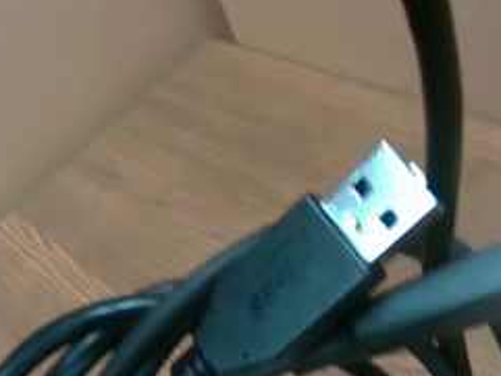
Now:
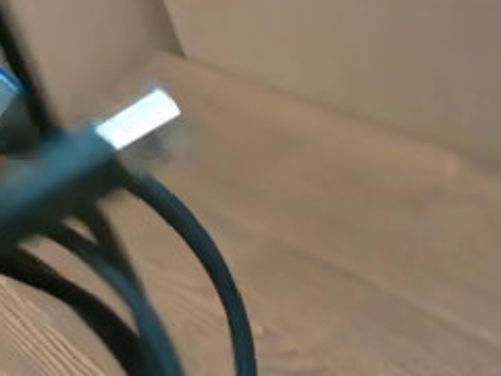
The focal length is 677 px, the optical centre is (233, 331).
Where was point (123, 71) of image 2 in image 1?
[175, 59]
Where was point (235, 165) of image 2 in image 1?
[289, 144]
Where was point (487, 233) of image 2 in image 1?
out of view
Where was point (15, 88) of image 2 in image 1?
moved
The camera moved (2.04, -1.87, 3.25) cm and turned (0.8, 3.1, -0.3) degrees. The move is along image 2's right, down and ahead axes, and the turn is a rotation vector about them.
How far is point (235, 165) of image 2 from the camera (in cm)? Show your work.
In image 1: (289, 144)
Lens distortion: small
Corrected for the turn = (289, 144) rotated by (-0.8, -3.1, 0.3) degrees = (253, 155)
Parallax in x = 253 - 235 = 18 px
Pixels from centre = 253 - 233 = 20 px
Depth = (focal length × move right - pixels from centre × move ahead) / parallax = (677 × 2.04 - 20 × 3.25) / 18 = (1381.08 - 65) / 18 = 1316.08 / 18 = 73.1 cm
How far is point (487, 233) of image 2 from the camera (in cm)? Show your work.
In image 1: out of view, so can't triangulate
Estimated depth ≈ 57.8 cm
